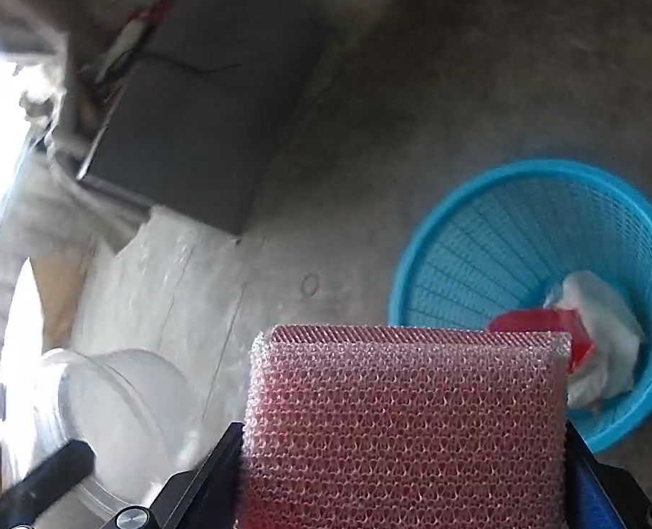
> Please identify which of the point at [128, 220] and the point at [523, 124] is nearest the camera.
The point at [523, 124]
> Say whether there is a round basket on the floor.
Yes, there is.
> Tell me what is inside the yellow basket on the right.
The basket on the right is blue, not yellow, and it holds some crumpled white and red material.
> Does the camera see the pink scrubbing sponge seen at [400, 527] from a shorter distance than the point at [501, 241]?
Yes
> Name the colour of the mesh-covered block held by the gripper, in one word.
Pink
